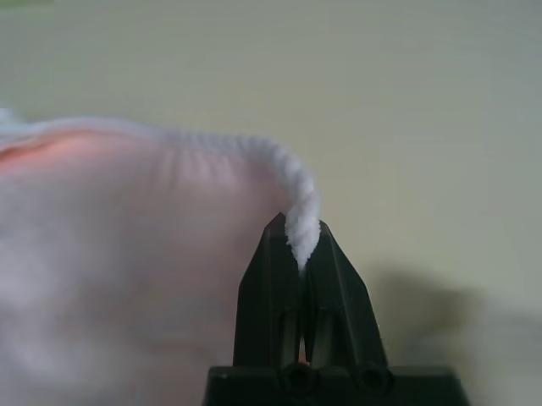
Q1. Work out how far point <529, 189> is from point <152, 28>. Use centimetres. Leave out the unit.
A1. 30.6

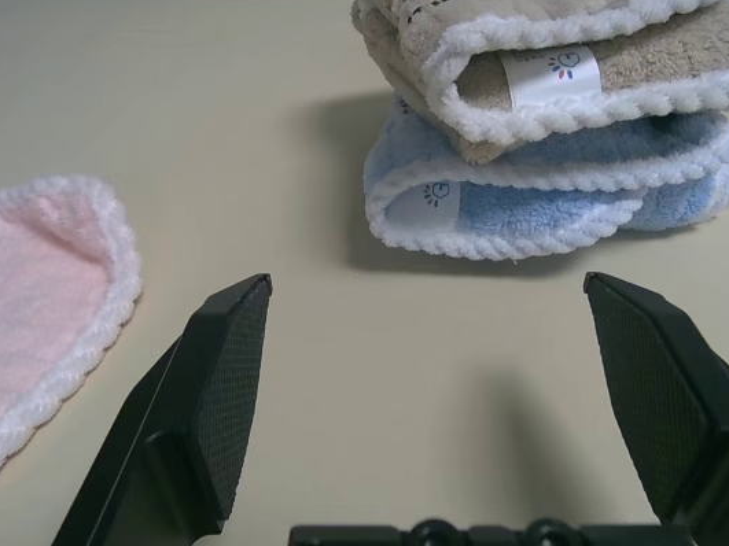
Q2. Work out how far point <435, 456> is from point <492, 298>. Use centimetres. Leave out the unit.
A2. 7.1

